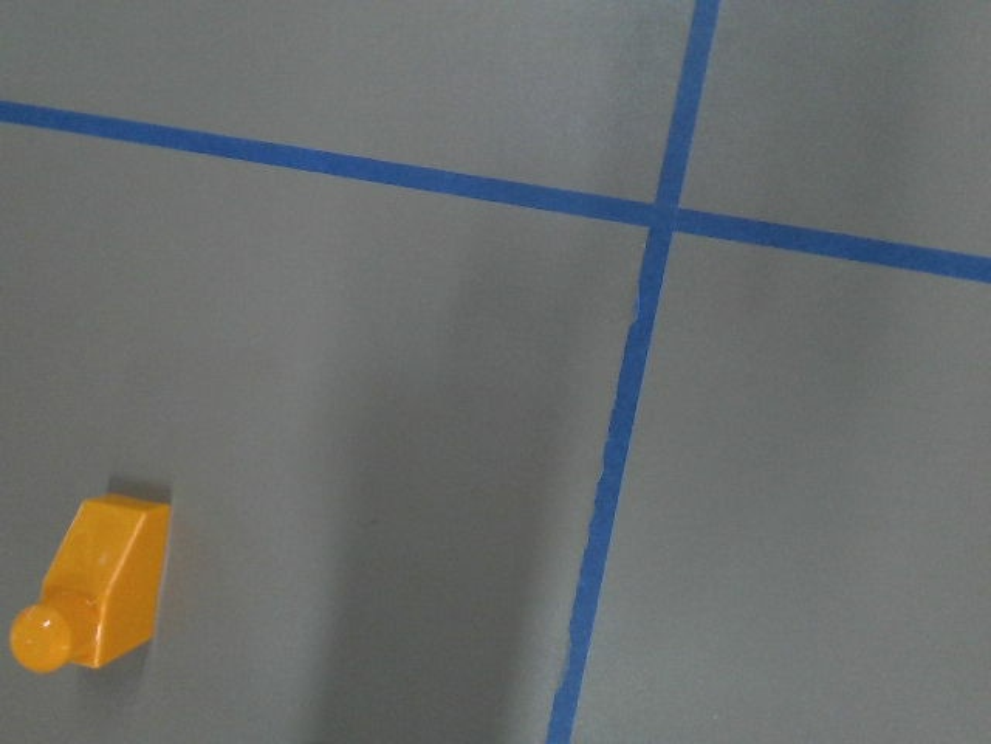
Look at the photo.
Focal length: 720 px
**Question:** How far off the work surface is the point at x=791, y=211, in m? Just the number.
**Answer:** 0.000

